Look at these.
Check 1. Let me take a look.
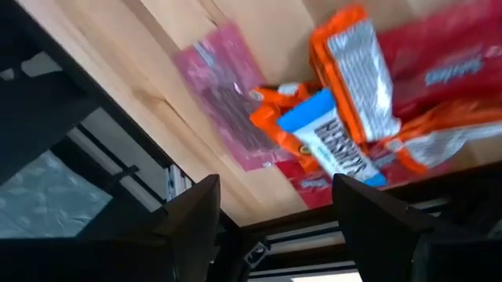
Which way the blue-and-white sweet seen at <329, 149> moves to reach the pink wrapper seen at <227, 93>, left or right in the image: left.
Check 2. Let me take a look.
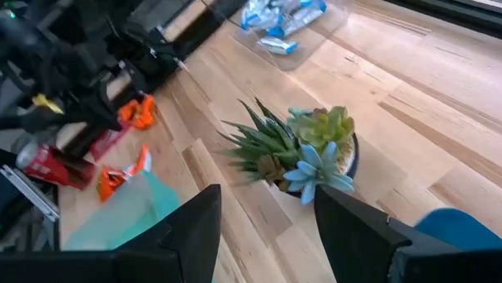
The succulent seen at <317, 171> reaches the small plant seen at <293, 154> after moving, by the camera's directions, 1.8 centimetres to the left, 1.5 centimetres up and 1.9 centimetres forward.
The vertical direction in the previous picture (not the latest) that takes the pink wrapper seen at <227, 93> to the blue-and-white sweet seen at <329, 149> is down.
